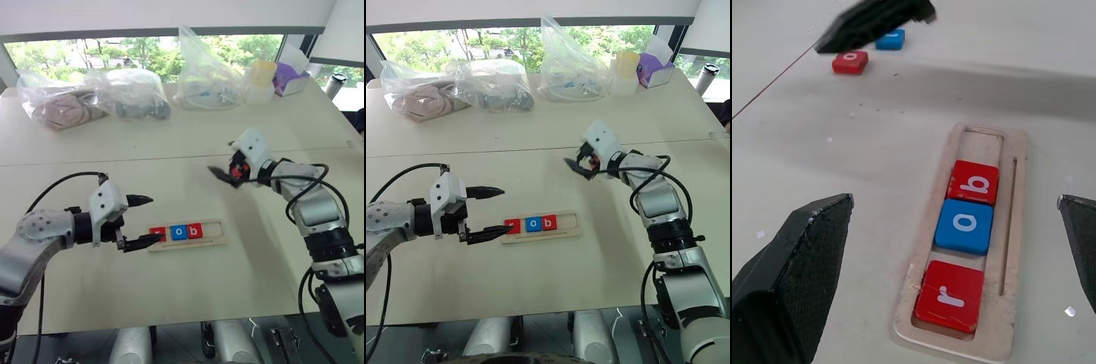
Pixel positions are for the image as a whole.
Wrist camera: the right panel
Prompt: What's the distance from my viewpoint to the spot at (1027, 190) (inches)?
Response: Estimated at 7.9 in.

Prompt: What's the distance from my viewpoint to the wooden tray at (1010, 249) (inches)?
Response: Estimated at 6.7 in.

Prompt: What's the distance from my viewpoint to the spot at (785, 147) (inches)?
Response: Estimated at 9.2 in.

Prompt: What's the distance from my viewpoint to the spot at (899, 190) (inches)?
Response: Estimated at 7.9 in.

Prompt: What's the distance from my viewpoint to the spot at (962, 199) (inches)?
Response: Estimated at 7.6 in.

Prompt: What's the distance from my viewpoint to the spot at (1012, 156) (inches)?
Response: Estimated at 8.6 in.

